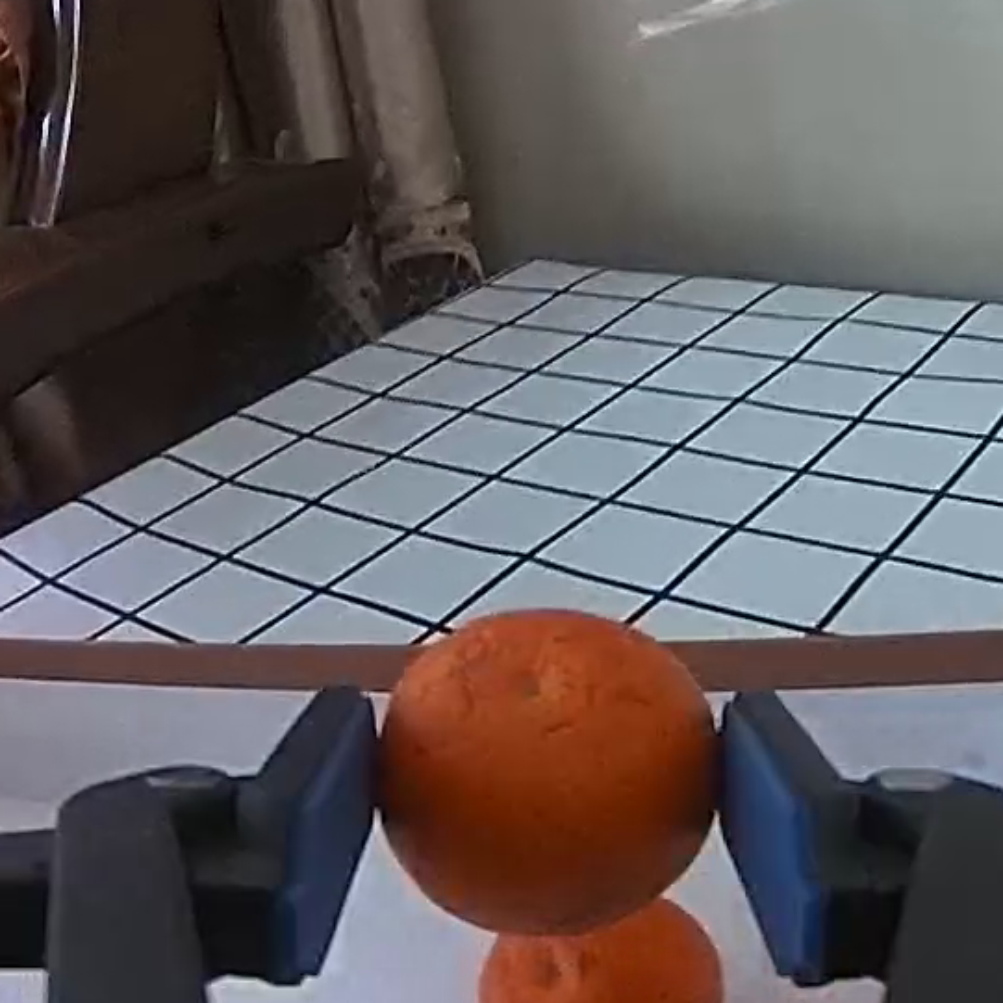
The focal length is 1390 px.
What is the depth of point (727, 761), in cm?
12.5
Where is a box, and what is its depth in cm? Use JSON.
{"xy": [0, 727], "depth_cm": 30.4}
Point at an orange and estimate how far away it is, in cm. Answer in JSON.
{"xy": [545, 753], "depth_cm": 12.3}
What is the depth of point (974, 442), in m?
0.421
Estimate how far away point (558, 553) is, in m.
0.400
